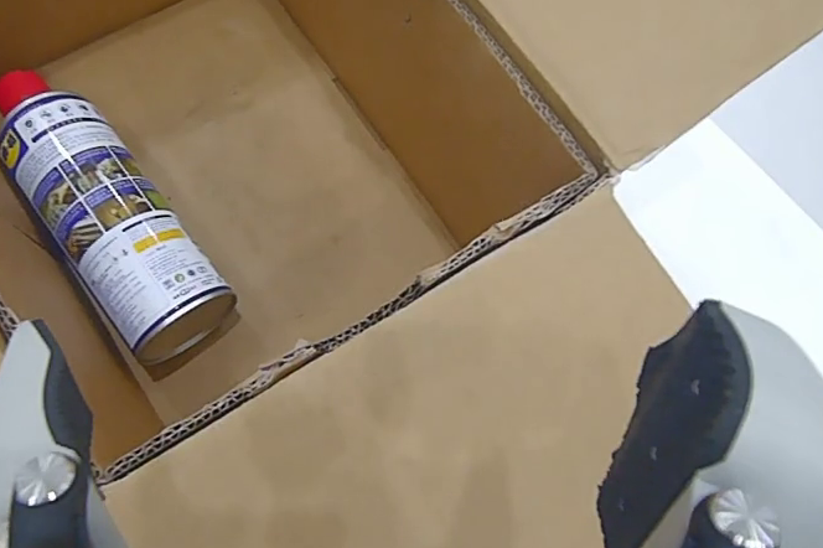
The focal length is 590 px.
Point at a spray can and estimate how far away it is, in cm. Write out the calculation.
Position in the image: (117, 208)
Edge pixels: (54, 248), (149, 178)
Size in the image = √((149 - 54)² + (248 - 178)²) = 118 px
Real size ≈ 6.5 cm
Distance = focal length · real size / size in the image = 590 · 6.5 / 118 = 32.5 cm
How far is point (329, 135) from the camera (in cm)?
41.1
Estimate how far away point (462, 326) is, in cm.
22.2
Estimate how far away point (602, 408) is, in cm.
21.7
